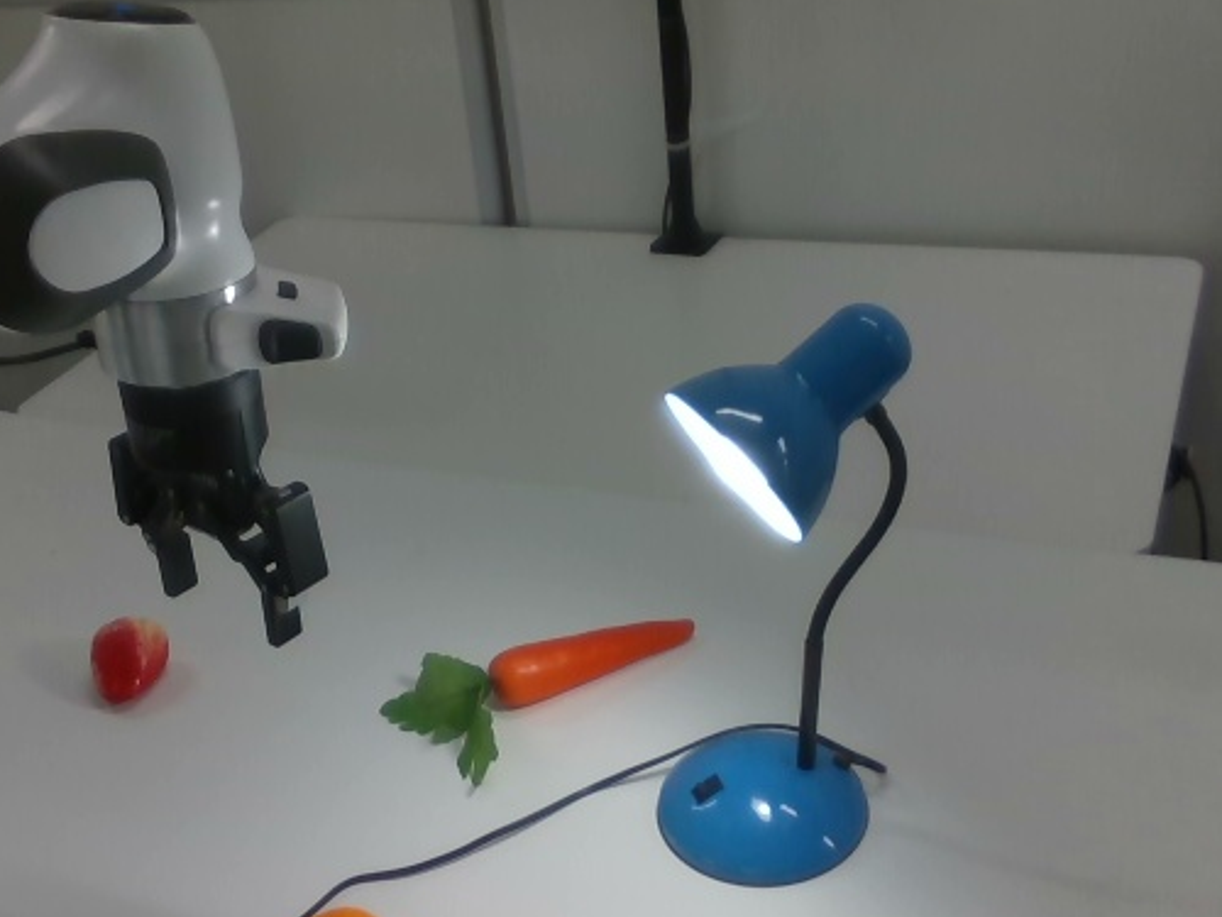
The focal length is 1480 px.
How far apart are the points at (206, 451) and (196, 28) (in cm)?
21.3
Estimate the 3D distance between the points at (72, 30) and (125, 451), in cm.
25.8
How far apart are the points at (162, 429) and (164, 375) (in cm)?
3.6
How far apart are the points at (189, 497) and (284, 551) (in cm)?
7.6
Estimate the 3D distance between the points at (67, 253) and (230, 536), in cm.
21.1
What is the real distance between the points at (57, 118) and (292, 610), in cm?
30.1
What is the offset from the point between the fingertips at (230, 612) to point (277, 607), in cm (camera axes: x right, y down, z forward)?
3.5, -0.5, -4.7
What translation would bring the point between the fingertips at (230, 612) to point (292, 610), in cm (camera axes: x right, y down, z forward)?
4.3, -0.3, -4.4
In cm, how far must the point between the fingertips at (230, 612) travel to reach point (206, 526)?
6.8
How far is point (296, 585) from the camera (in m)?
0.81
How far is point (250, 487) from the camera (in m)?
0.81
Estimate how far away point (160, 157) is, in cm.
68.5
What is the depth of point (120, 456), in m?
0.86
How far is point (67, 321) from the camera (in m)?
0.68
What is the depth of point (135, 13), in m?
0.68
